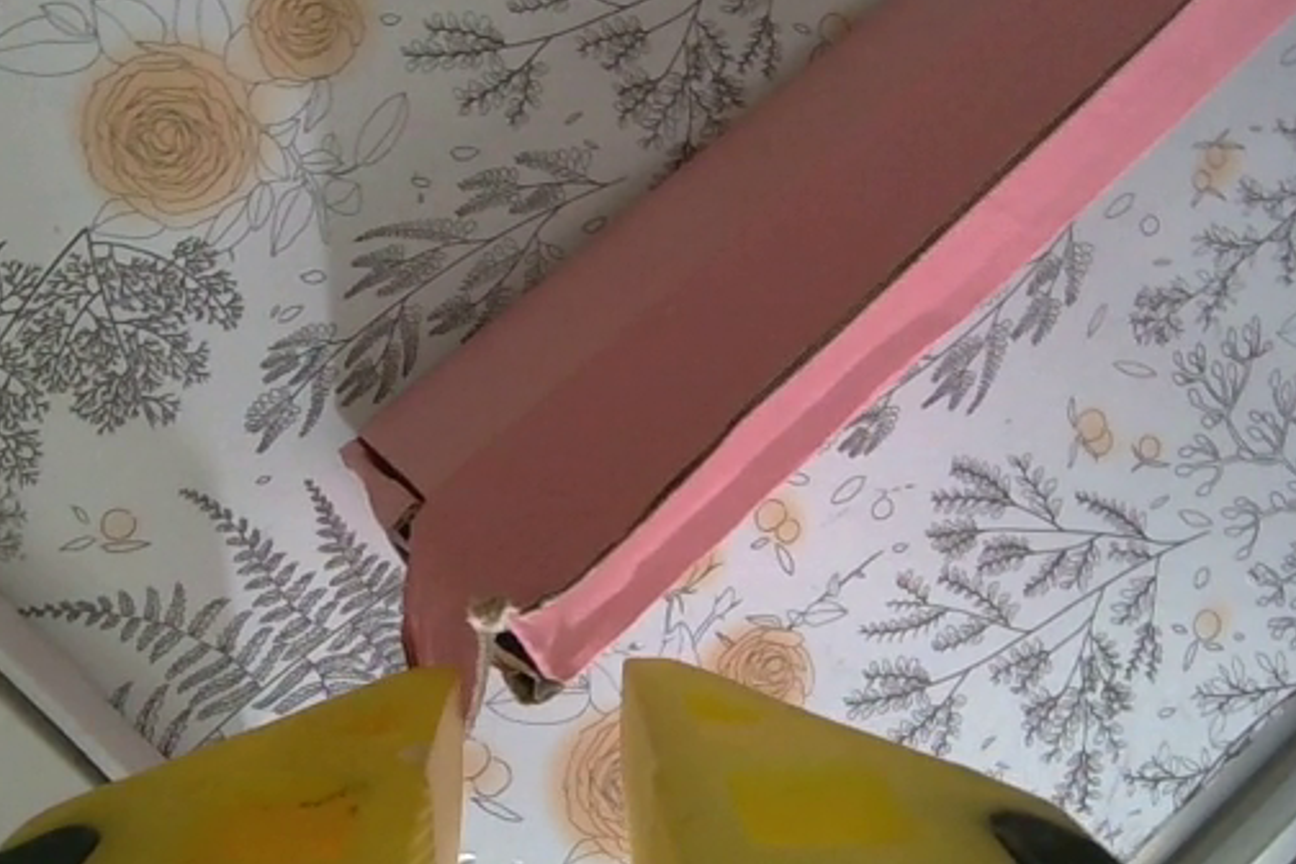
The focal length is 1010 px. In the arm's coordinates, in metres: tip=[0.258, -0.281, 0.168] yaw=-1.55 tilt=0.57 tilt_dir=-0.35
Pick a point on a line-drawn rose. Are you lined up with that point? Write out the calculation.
Line-drawn rose: at (171, 137)
Where the gripper would land: (401, 536)
Gap right in the picture ≈ -0.054 m
Gap up in the picture ≈ 0.094 m
Picture right, in the arm's axes = (cos(yaw), sin(yaw)) = (cos(-1.55), sin(-1.55)) = (0.021, -1.000)
Picture up, in the arm's axes = (-sin(yaw), cos(yaw)) = (1.000, 0.021)
Move = gap right · picture right + gap up · picture up = -0.054 · (0.021, -1.000) + 0.094 · (1.000, 0.021) = (0.093, 0.056) m
New position = tip + move = (0.258, -0.281) + (0.093, 0.056) = (0.351, -0.225) m
Distance to move = √(0.093² + 0.056²) = 0.109 m
Lined up (within 0.02 m)? 0.109 ≥ 0.02, so no
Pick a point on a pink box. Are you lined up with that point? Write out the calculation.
Pink box: at (1091, 42)
Where the gripper would land: (401, 536)
Gap right in the picture ≈ 0.077 m
Gap up in the picture ≈ 0.074 m
Picture right, in the arm's axes = (cos(yaw), sin(yaw)) = (cos(-1.55), sin(-1.55)) = (0.021, -1.000)
Picture up, in the arm's axes = (-sin(yaw), cos(yaw)) = (1.000, 0.021)
Move = gap right · picture right + gap up · picture up = 0.077 · (0.021, -1.000) + 0.074 · (1.000, 0.021) = (0.076, -0.075) m
New position = tip + move = (0.258, -0.281) + (0.076, -0.075) = (0.334, -0.356) m
Distance to move = √(0.076² + (-0.075)²) = 0.107 m
Lined up (within 0.02 m)? 0.107 ≥ 0.02, so no
